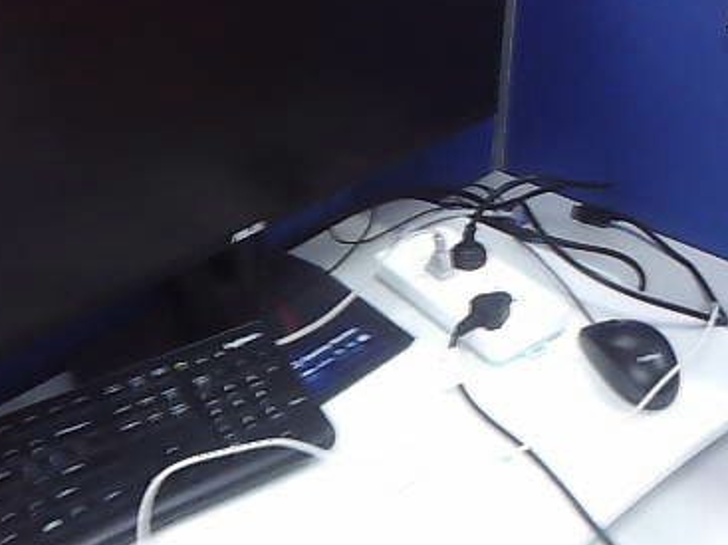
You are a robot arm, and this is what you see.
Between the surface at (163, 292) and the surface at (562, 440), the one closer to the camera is the surface at (562, 440).
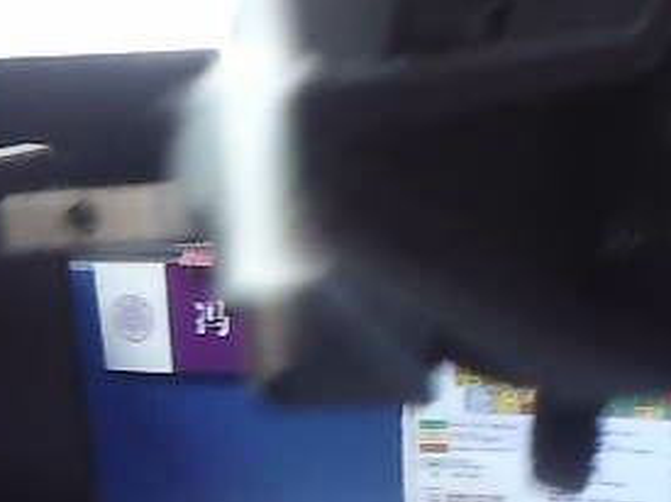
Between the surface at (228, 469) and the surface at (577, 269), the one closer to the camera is the surface at (577, 269).
